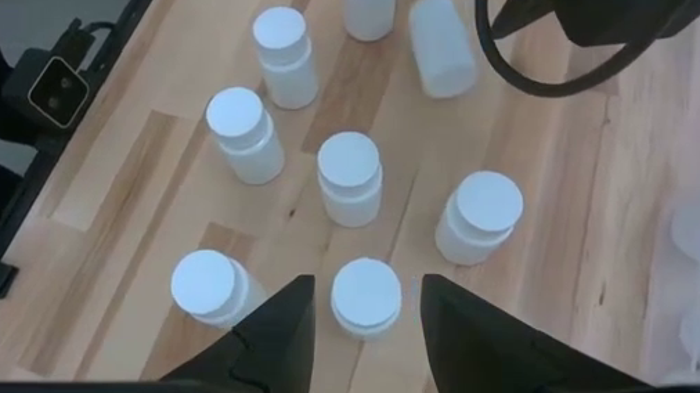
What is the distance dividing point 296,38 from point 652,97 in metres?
0.270

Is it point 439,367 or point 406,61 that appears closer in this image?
point 439,367

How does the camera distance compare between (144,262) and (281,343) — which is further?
(144,262)

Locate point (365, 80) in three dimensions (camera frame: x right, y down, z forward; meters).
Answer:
(0.012, -0.093, 0.368)

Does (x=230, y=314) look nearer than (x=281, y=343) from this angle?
No

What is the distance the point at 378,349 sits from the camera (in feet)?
0.947

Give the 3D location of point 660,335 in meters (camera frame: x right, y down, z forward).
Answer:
(0.195, 0.087, 0.287)

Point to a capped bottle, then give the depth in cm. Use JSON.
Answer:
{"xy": [365, 296], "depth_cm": 23.2}

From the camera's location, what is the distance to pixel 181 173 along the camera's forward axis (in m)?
0.342

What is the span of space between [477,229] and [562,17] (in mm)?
108

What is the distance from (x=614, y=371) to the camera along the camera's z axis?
0.063m

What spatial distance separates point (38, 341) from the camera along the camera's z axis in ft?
0.972

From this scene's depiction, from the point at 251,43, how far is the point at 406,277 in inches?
9.32

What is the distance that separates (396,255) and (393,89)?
0.446 feet

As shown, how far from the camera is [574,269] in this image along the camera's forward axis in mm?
304

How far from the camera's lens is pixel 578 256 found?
307 millimetres

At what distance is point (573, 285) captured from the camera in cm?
30.0

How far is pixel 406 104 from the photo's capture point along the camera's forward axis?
0.358 m
